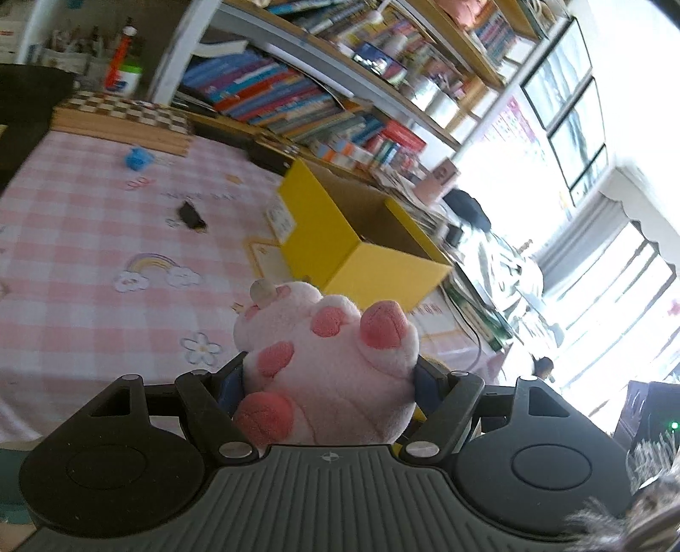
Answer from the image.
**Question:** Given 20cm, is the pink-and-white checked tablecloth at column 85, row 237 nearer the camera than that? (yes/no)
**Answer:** no

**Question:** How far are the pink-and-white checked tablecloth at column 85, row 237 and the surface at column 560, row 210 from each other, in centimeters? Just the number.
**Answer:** 344.8

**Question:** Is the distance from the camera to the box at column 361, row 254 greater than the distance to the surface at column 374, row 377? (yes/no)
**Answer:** yes

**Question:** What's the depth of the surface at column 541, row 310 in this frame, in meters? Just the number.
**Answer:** 2.256

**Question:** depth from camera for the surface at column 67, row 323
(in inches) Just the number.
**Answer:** 8.1

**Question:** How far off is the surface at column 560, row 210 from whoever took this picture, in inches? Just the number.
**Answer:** 97.5

